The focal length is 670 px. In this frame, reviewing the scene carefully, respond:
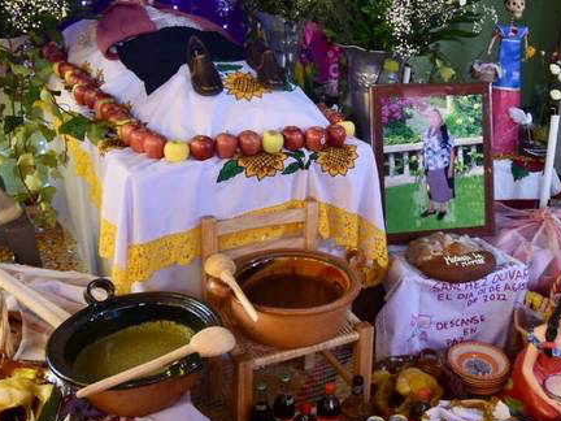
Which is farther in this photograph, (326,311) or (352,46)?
(352,46)

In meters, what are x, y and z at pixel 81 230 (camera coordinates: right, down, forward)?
(-0.72, 0.07, 2.54)

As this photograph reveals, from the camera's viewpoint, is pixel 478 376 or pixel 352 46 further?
pixel 352 46

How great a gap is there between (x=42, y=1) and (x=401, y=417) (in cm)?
155

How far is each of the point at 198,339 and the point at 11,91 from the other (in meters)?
1.14

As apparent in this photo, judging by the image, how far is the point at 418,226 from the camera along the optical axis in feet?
7.80

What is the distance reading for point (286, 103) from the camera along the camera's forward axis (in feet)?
6.69

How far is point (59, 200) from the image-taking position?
294 centimetres

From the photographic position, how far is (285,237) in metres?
2.07

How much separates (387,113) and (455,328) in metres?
0.77

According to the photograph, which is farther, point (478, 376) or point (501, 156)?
point (501, 156)

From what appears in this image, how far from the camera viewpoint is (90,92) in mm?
2264

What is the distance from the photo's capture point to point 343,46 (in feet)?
7.91

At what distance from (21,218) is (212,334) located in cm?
119

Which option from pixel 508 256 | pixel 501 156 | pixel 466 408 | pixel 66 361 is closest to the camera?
pixel 66 361

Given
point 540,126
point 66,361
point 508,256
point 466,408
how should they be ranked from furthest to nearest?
point 540,126 → point 508,256 → point 466,408 → point 66,361

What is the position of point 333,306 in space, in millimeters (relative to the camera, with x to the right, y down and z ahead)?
(130, 227, 1617)

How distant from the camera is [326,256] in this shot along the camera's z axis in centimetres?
183

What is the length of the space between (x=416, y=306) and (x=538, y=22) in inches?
142

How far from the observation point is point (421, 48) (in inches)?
93.7

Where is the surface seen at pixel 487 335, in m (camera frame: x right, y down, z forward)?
(0.71, 0.43, 2.26)

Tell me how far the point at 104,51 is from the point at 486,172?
145 centimetres

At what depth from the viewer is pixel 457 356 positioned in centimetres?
206
